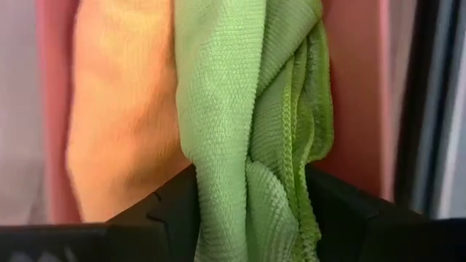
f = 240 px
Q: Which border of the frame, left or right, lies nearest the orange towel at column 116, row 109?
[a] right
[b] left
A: b
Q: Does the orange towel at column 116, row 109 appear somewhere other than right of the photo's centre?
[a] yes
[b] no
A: a
